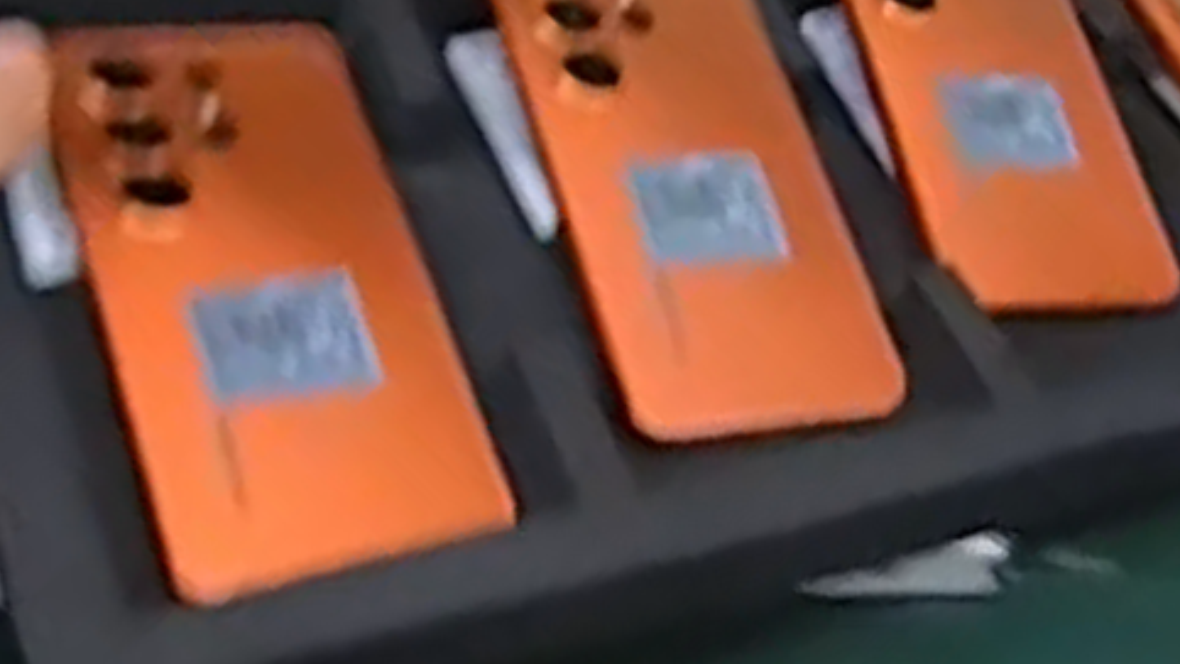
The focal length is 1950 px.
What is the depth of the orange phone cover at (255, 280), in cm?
46.4
